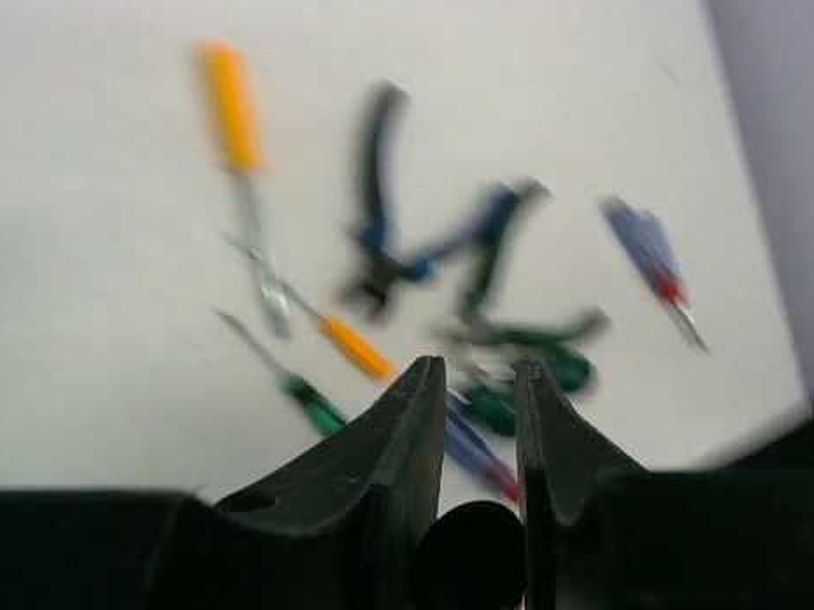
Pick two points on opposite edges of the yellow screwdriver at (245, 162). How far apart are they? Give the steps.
Physical size: about 15.9 cm
Opposite edges: (218, 43), (285, 337)
Size in pixels = sqrt((285 - 218)^2 + (337 - 43)^2) = 302 px
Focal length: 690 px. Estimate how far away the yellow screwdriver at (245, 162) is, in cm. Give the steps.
Depth = focal length * physical size / size in pixels = 690 * 15.9 / 302 = 36.3 cm
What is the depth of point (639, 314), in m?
0.567
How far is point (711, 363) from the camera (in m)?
0.625
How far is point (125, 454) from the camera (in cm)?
31.1
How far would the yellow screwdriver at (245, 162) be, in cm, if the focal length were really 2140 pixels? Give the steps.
Depth = focal length * physical size / size in pixels = 2140 * 15.9 / 302 = 112.7 cm
